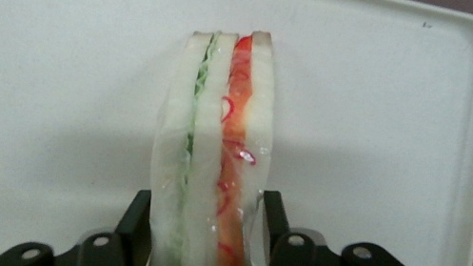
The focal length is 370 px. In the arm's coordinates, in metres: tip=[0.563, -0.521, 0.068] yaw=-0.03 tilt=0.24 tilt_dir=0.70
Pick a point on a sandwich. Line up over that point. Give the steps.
Sandwich: pixel (222, 123)
Going straight down, the gripper lands at: (211, 208)
Gap right in the image ≈ 0.004 m
Gap up in the image ≈ 0.039 m
Image right, in the arm's axes = (cos(yaw), sin(yaw)) = (cos(-0.03), sin(-0.03)) = (1.000, -0.030)
Image up, in the arm's axes = (-sin(yaw), cos(yaw)) = (0.030, 1.000)
Move = gap right × image right + gap up × image up = 0.004 × (1.000, -0.030) + 0.039 × (0.030, 1.000) = (0.005, 0.039) m
Target = tip + move = (0.563, -0.521) + (0.005, 0.039) = (0.568, -0.482) m
Length of the move = √(0.005² + 0.039²) = 0.039 m
Lined up before moving (within 0.02 m)? 0.039 ≥ 0.02, so no
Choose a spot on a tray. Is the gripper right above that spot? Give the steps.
Tray: pixel (46, 47)
Going straight down, the gripper lands at: (211, 208)
Gap right in the image ≈ -0.084 m
Gap up in the image ≈ 0.077 m
Image right, in the arm's axes = (cos(yaw), sin(yaw)) = (cos(-0.03), sin(-0.03)) = (1.000, -0.030)
Image up, in the arm's axes = (-sin(yaw), cos(yaw)) = (0.030, 1.000)
Move = gap right × image right + gap up × image up = -0.084 × (1.000, -0.030) + 0.077 × (0.030, 1.000) = (-0.082, 0.080) m
Target = tip + move = (0.563, -0.521) + (-0.082, 0.080) = (0.481, -0.441) m
Length of the move = √((-0.082)² + 0.080²) = 0.115 m
Lined up (within 0.02 m)? 0.115 ≥ 0.02, so no
